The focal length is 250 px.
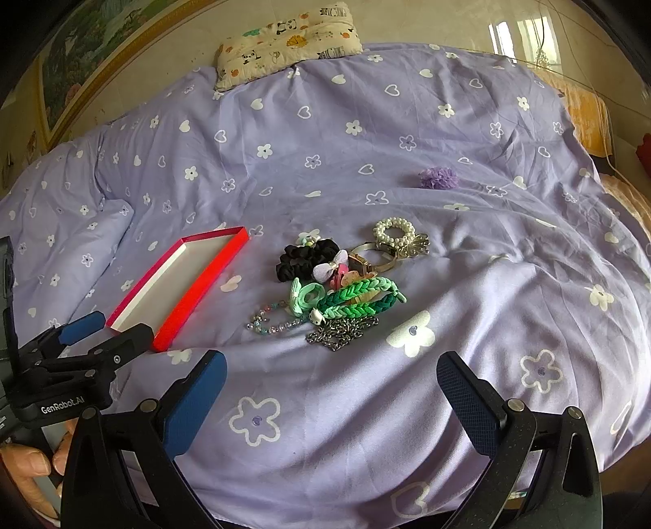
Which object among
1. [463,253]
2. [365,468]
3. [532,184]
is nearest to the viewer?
[365,468]

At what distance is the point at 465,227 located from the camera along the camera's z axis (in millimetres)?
303

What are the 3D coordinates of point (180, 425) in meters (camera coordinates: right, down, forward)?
(-0.049, 0.048, 0.061)

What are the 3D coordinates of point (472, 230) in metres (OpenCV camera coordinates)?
(0.194, -0.067, 0.297)

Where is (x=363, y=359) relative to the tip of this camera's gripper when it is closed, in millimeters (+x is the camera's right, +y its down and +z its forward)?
(25, 27, 60)

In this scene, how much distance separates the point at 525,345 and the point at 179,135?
88.2cm

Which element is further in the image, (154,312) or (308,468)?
(154,312)

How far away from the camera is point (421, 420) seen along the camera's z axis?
148 mm

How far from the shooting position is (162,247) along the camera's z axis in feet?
1.856

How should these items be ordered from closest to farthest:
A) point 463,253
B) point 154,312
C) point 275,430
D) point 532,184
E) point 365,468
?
point 365,468 → point 275,430 → point 463,253 → point 154,312 → point 532,184

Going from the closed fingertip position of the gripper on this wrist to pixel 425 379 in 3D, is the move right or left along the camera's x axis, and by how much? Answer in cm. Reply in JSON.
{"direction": "right", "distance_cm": 7.0}

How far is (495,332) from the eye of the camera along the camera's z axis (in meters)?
0.184

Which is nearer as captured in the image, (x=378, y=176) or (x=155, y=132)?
(x=378, y=176)

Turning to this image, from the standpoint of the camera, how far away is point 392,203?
1.315 feet

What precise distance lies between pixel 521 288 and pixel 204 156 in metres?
0.778

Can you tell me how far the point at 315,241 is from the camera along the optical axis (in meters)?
0.383

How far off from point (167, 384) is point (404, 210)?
1.290 ft

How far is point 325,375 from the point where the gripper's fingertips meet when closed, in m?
0.071

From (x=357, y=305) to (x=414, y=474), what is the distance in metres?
0.162

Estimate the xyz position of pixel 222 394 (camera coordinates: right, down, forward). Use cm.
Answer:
(-9.4, 10.0, 18.7)

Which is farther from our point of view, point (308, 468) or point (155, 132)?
point (155, 132)

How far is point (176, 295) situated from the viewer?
38.3 cm

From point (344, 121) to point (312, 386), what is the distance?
62.0 centimetres

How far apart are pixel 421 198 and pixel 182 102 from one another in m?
0.735

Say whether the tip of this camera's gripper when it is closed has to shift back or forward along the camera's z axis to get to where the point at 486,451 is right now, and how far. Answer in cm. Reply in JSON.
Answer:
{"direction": "back", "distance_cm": 7.3}

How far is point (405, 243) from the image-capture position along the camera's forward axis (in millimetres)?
316

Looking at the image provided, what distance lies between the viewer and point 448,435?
0.448 ft
